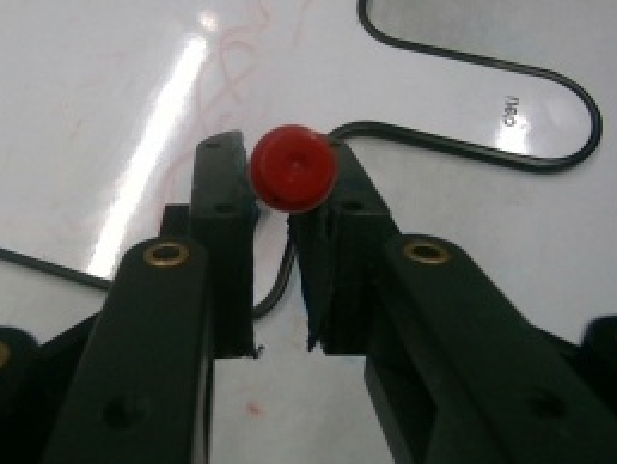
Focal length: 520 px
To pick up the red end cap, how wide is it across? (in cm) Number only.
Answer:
1.4
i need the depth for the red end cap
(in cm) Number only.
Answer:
8.5
